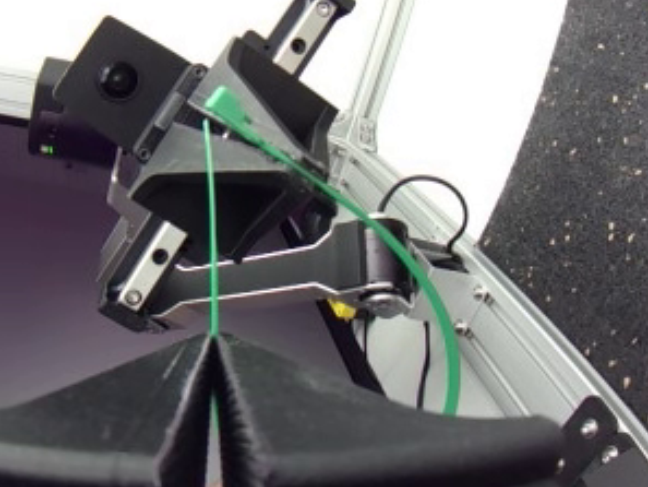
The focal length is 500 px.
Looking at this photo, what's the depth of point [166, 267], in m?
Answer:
Around 0.187 m
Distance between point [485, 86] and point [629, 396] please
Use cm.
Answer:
Around 37.8 cm
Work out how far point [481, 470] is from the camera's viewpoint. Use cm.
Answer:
Around 4.5 cm
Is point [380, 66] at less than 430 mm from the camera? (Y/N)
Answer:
N
